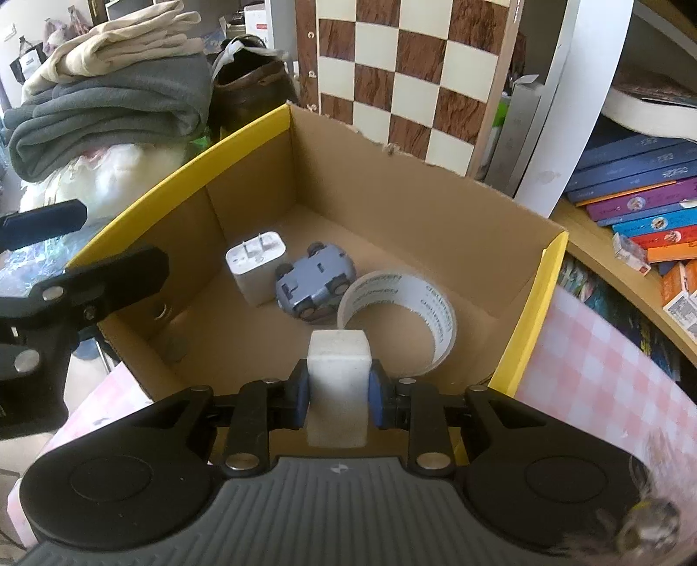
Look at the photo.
Tell me how far into the scene the white block at (339,382) sits, measured from the camera. Report lengths in cm.
The depth is 12 centimetres.
Range to the spot at (375,40)? Report lengths in cm.
It's roughly 16 centimetres from the lens.
Distance of the spot at (196,114) from the lens? Report lengths in cm.
Its depth is about 24 centimetres.
From this vantage point, how far off is the box at (436,209)? Report lengths in cm.
That's 22 centimetres.
Relative to the camera, is the spot at (162,99) nearer than the spot at (258,16)? True or false?
true
closest to cam between the spot at (351,49) and the spot at (445,446)?
The spot at (445,446) is nearer.
